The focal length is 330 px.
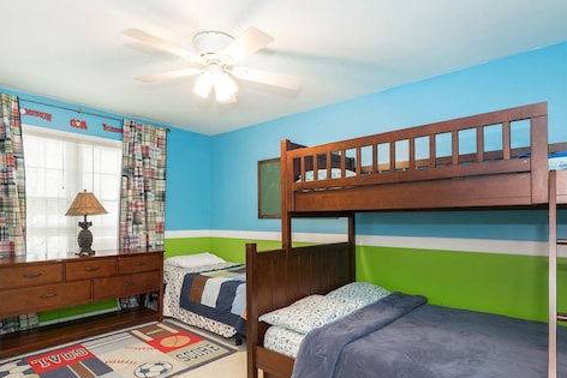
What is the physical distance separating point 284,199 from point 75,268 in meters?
2.12

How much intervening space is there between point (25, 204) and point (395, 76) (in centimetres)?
377

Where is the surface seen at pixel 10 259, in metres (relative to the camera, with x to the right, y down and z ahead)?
(-2.41, 0.63, 2.82)

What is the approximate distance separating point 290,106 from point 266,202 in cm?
122

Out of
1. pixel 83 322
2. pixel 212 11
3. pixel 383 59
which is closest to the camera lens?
pixel 212 11

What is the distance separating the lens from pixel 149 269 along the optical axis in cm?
356

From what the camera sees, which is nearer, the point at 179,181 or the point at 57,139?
the point at 57,139

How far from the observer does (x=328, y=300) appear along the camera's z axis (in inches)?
97.6

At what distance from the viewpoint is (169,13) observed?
6.97 feet

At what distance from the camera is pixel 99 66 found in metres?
2.83

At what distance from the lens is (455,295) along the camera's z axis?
2.77 meters

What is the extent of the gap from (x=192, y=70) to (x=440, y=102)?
2.12m

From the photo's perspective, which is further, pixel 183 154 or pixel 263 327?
pixel 183 154

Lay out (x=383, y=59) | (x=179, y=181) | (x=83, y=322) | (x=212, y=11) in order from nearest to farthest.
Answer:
1. (x=212, y=11)
2. (x=383, y=59)
3. (x=83, y=322)
4. (x=179, y=181)

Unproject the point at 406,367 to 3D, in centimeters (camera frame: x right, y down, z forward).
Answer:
(61, 90, 160)

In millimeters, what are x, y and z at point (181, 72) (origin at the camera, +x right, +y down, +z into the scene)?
(-692, -781, 2305)

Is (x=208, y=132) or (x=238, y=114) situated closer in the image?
(x=238, y=114)

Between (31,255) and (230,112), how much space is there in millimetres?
2576

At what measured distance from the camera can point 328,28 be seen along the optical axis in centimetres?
231

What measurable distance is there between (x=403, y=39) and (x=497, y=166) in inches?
48.8

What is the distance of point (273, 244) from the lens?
4.11 metres

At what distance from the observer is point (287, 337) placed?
213 centimetres

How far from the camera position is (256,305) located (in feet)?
7.35
